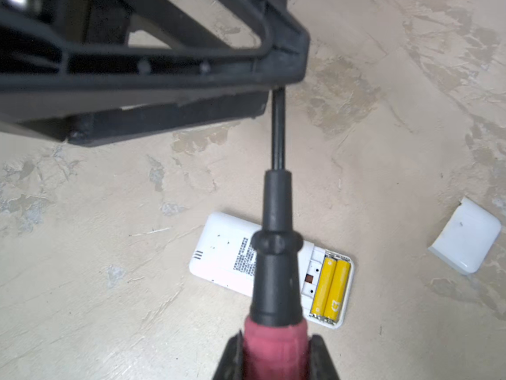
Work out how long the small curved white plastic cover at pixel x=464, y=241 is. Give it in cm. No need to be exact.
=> 5 centimeters
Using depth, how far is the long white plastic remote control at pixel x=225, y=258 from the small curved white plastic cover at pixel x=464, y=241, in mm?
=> 193 millimeters
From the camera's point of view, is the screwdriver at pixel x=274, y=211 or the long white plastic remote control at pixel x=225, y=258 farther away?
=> The long white plastic remote control
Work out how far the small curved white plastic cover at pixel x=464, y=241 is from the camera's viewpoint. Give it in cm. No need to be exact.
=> 24 centimeters
